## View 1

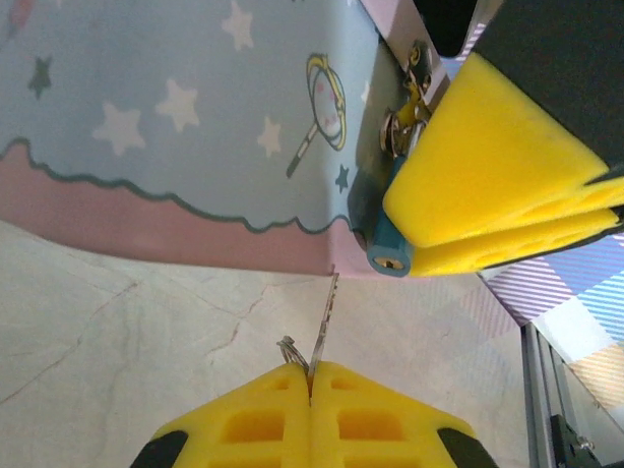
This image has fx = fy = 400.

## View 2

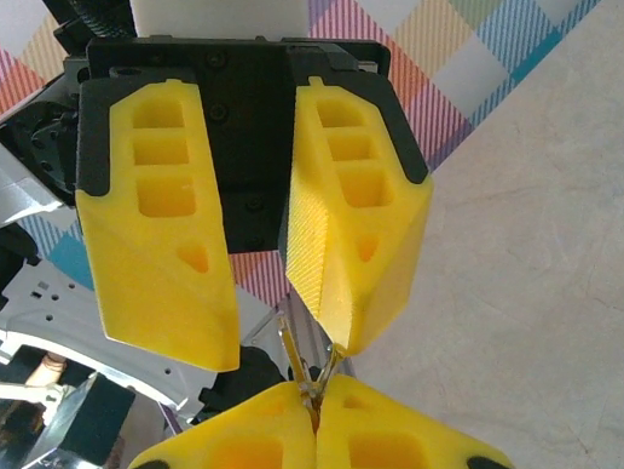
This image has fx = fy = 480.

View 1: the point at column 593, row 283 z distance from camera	58.6 cm
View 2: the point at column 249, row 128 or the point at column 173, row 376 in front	the point at column 249, row 128
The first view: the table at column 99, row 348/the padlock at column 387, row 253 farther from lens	the table
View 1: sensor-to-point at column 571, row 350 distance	61.7 cm
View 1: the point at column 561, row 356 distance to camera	62.5 cm
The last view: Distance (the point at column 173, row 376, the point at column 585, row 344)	33.5 cm
